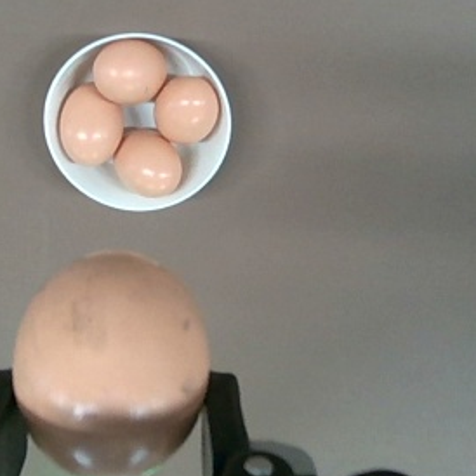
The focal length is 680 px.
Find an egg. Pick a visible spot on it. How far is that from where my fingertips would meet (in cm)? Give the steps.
Where the fingertips would meet: pixel (116, 410), depth: about 16.4 cm
Egg: pixel (131, 68), depth: about 40.9 cm
Ahead = object depth - fingertip depth = 40.9 - 16.4 = 24.5 cm
Right of the fingertips: about -0.7 cm
Down from the fingertips: about -11.9 cm
Total distance = sqrt(ahead^2 + right^2 + down^2) = sqrt(24.5^2 + (-0.7)^2 + (-11.9)^2) = 27.2 cm
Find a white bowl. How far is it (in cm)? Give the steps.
Pixel: (96, 181)
Edges: (44, 122), (230, 122)
Size in the image = 230 - 44 = 186 px
Actual size: about 12.0 cm
Distance from the camera = focal length * actual size / size in the image = 680 * 12.0 / 186 = 43.9 cm
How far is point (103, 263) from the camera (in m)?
0.16
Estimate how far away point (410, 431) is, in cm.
57.5
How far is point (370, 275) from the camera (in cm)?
51.8
